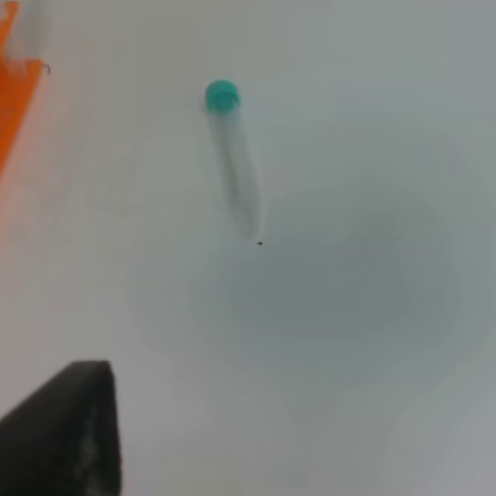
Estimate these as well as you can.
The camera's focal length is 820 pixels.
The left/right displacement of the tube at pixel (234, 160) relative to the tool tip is 6 centimetres to the left.
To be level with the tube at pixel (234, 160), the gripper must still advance 37 centimetres.
